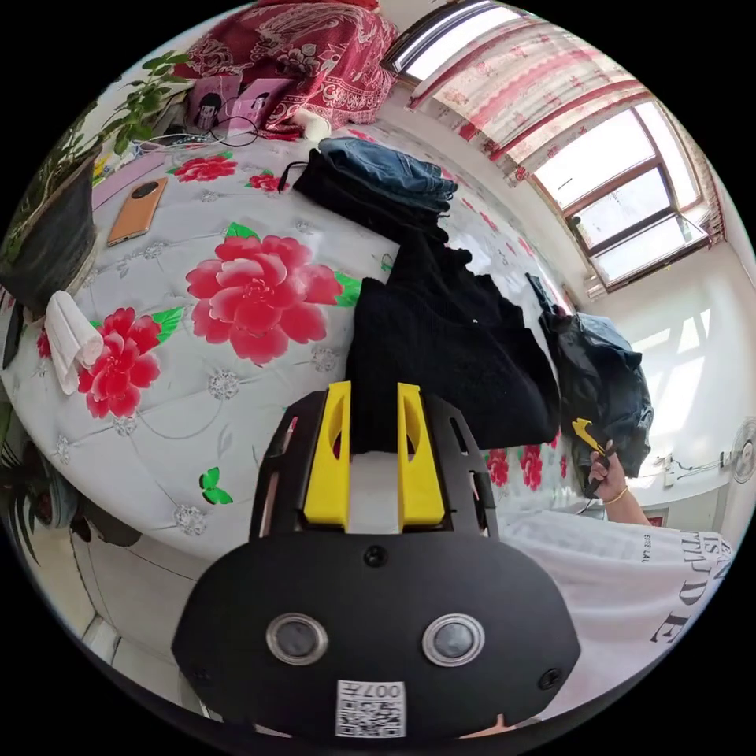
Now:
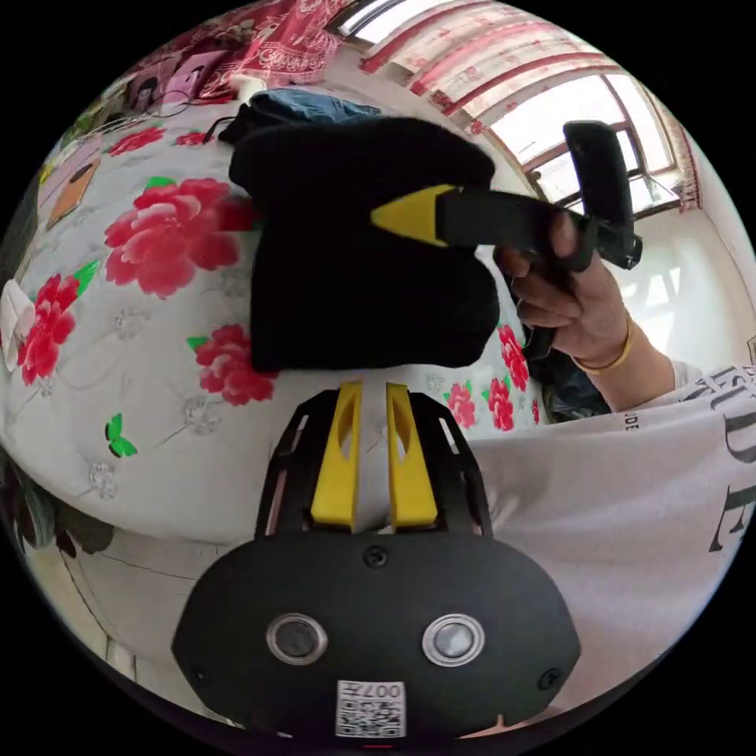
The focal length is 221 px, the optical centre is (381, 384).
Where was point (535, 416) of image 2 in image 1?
[562, 470]
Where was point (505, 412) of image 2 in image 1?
[534, 469]
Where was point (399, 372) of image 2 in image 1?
hidden
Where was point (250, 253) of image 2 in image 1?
[339, 329]
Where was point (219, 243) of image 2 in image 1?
[309, 316]
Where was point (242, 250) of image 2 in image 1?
[330, 325]
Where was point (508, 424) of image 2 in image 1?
[536, 481]
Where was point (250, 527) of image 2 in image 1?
hidden
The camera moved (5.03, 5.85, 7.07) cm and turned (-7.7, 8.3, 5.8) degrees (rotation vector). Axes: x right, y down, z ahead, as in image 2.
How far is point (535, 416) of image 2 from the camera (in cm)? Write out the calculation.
Same point in image 1: (562, 470)
Lens distortion: too large to triangulate
Estimated depth ≈ 73.2 cm
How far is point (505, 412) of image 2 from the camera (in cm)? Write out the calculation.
Same point in image 1: (534, 469)
Lens distortion: too large to triangulate
Estimated depth ≈ 57.2 cm
